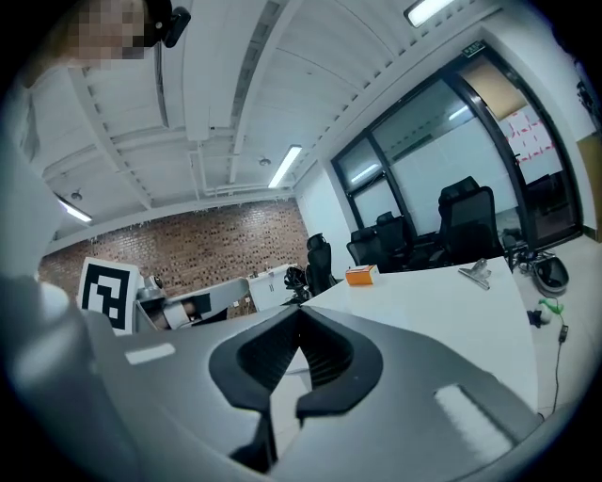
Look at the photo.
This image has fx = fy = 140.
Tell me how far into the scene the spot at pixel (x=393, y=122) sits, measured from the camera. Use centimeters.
about 162.5 centimeters
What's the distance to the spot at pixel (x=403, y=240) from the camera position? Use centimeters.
about 178.2 centimeters
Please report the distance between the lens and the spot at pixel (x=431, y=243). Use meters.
about 1.201 meters
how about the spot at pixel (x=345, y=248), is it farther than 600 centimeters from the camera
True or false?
false
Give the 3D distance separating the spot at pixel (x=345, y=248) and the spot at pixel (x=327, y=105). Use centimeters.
about 244.2 centimeters
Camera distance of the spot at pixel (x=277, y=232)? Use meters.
about 3.274 meters
